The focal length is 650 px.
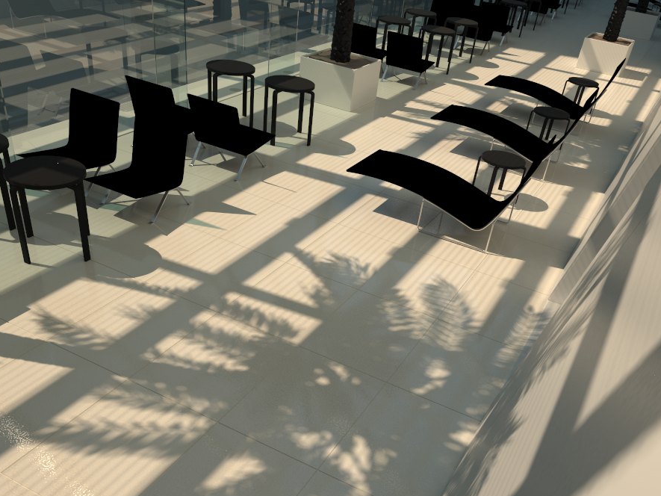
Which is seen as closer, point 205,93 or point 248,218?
point 248,218

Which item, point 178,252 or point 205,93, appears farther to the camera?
point 205,93

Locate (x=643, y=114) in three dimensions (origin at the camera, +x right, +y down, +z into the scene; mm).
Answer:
(6071, -2532, 13254)

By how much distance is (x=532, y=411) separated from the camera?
2437 mm

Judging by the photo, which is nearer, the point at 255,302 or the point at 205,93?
the point at 255,302

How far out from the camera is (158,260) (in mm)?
6401

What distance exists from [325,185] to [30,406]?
15.9 ft

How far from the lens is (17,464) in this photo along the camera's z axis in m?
3.98

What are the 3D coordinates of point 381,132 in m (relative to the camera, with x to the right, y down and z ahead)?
(0.78, -1.73, 10.51)

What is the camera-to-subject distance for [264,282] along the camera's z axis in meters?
6.25

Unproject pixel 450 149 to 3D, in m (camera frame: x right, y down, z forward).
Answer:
(1.79, -1.44, 10.17)

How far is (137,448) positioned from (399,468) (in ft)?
5.82

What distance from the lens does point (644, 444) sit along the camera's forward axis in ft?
3.26

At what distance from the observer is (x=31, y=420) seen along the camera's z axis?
14.2 feet

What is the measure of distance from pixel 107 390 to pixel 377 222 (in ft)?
12.9

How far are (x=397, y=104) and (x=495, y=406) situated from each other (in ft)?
27.5

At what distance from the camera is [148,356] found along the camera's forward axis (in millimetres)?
5077

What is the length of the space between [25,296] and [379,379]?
122 inches

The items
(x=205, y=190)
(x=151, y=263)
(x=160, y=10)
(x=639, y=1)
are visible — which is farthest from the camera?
(x=639, y=1)

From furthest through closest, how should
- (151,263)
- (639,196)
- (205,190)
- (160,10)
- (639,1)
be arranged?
(639,1) > (160,10) > (205,190) > (151,263) > (639,196)

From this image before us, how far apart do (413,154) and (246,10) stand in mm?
3540

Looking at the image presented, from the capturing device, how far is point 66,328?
17.4ft

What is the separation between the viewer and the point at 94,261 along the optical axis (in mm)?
6252
